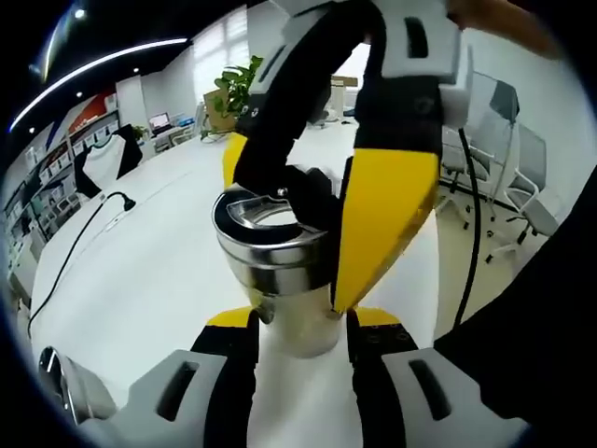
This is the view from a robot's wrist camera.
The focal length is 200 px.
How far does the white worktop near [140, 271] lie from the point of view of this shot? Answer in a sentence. I'd say 190 mm.
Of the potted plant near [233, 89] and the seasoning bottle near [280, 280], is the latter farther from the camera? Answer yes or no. No.
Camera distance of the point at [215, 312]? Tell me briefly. 154 mm or so.
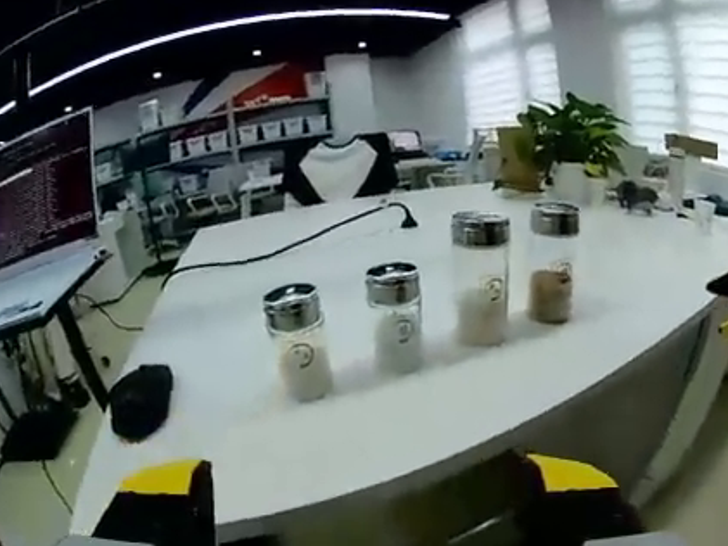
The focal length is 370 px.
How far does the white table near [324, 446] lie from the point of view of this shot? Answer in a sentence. I'd say 237 mm.
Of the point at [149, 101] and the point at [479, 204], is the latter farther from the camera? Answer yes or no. No.
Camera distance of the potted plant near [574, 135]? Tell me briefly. 953 mm or so.
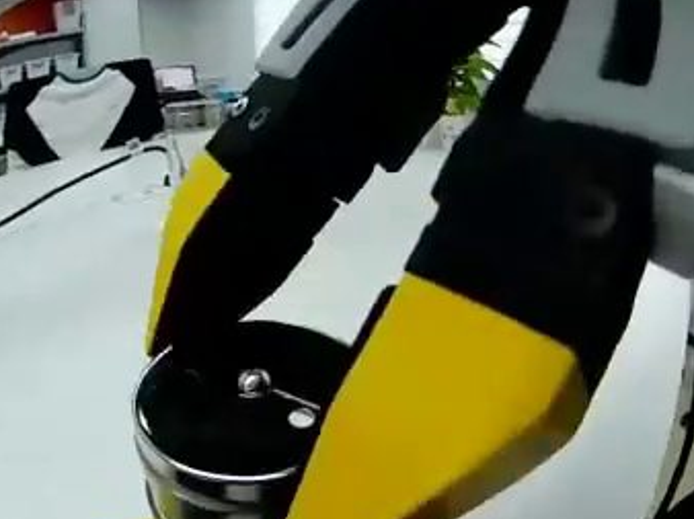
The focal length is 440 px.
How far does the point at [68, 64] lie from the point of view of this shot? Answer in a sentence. I'd say 3787 mm.
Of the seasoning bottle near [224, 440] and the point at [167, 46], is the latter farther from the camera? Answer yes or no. Yes.
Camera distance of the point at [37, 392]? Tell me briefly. 170 mm or so.
